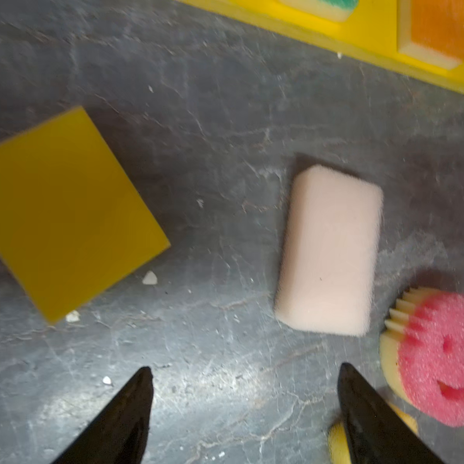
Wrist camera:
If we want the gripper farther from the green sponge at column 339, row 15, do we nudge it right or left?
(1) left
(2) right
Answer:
1
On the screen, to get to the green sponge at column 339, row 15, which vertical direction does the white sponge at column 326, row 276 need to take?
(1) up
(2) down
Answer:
1
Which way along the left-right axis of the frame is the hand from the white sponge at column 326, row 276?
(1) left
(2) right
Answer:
1
